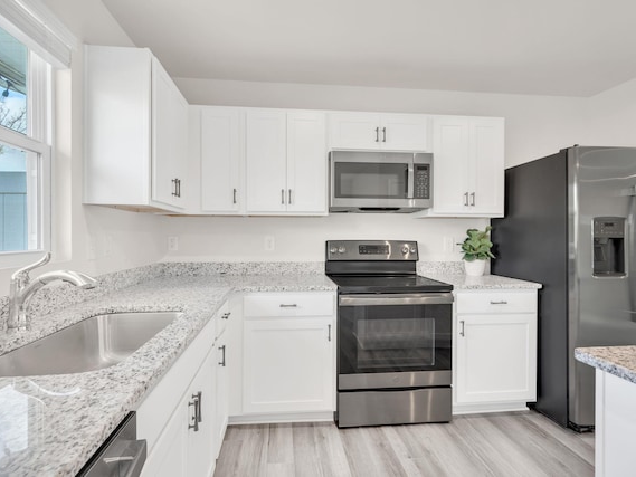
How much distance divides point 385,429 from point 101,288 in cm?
184

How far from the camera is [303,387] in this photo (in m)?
2.22

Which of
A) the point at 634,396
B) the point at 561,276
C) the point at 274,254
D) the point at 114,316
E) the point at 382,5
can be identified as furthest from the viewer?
the point at 274,254

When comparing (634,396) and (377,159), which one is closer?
(634,396)

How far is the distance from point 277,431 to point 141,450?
1679mm

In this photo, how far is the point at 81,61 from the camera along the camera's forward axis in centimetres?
164

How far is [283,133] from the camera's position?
2474 mm

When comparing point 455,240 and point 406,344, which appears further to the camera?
point 455,240

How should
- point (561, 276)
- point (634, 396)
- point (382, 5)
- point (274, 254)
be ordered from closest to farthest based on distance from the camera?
point (634, 396), point (382, 5), point (561, 276), point (274, 254)

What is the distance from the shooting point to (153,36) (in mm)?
2168

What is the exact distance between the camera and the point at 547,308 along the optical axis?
2344mm

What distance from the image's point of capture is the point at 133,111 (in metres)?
1.67

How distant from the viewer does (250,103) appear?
2.80 meters

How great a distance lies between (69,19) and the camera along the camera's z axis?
1.57 meters

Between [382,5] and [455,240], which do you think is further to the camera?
[455,240]

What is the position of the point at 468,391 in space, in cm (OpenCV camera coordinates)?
(100, 102, 235)

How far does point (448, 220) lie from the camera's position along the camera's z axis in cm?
297

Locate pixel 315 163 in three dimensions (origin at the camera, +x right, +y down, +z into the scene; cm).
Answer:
(-2, -53, 250)

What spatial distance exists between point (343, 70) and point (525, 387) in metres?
2.57

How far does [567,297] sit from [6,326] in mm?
2751

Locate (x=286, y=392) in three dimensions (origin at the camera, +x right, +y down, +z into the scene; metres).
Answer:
(-0.20, 0.97, 2.22)

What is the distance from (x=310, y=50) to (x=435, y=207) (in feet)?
4.58

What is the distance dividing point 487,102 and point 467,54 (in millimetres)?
787
